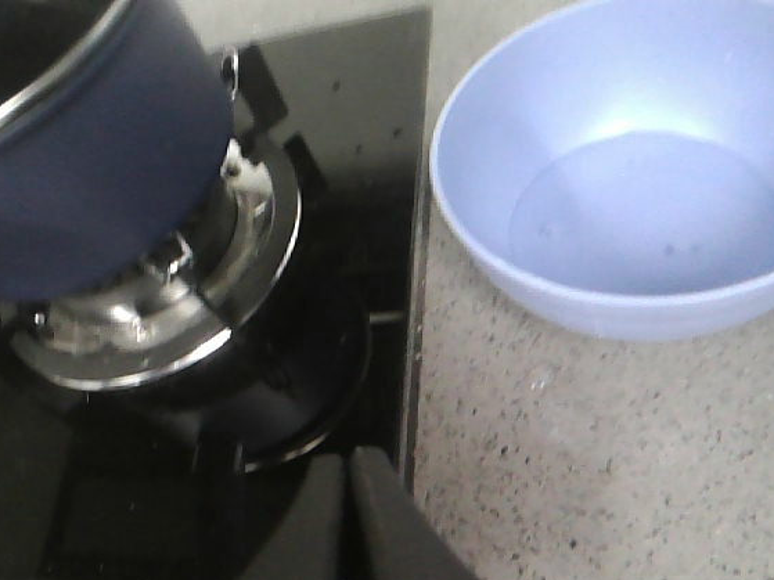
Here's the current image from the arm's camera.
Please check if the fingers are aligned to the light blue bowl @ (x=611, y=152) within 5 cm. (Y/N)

N

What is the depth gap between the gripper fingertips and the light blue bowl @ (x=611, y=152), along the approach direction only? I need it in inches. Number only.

8.8

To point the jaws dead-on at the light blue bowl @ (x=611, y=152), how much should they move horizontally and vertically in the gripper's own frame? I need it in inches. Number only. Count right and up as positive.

[4.8, 1.2]

